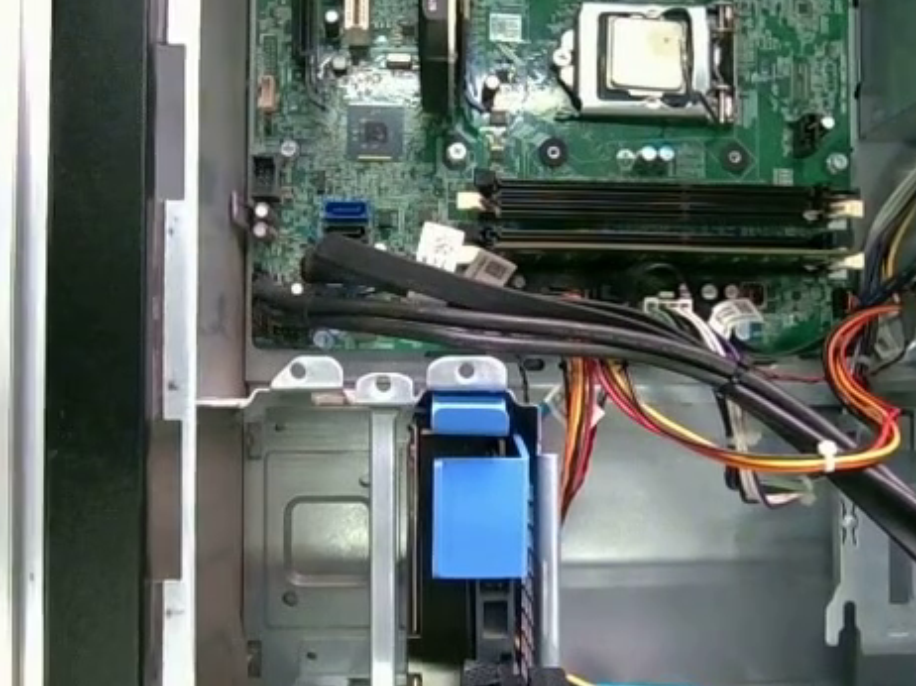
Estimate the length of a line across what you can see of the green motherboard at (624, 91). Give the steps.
Real span ≈ 24.7 cm
Endpoints: (252, 91), (851, 91)
Apparent span = 851 - 252 = 599 px
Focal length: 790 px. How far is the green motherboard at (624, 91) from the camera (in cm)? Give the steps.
Distance = focal length · real span / apparent span = 790 · 24.7 / 599 = 32.6 cm
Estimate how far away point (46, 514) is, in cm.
14.9
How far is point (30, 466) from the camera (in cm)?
32.0
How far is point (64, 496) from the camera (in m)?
0.149
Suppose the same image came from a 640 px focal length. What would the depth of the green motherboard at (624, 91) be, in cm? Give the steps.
Distance = focal length · real span / apparent span = 640 · 24.7 / 599 = 26.4 cm
